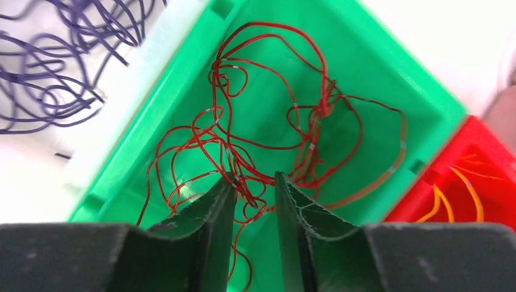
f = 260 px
the red plastic bin at (475, 153) sideways correction ... right by 11.5 centimeters
the green plastic bin at (376, 72) left-right offset ... right by 5.7 centimeters
distance from camera to the red plastic bin at (475, 153) ... 13.5 centimeters
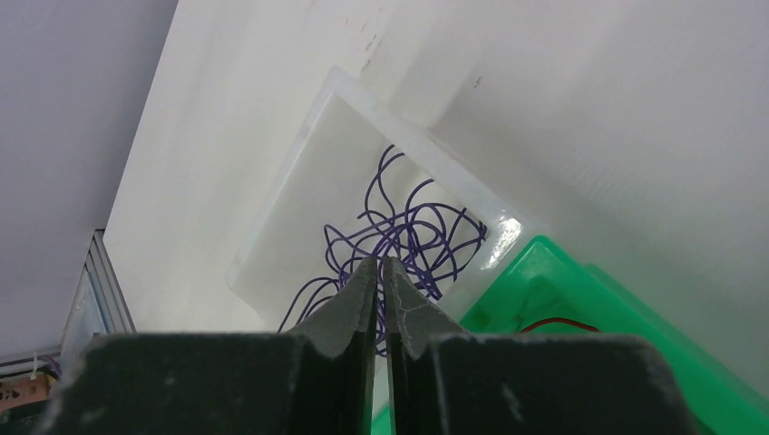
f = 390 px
the green plastic bin at (546, 287) sideways correction ... right by 5.2 centimeters
distance from camera to the green plastic bin at (546, 287) ... 12.1 centimeters
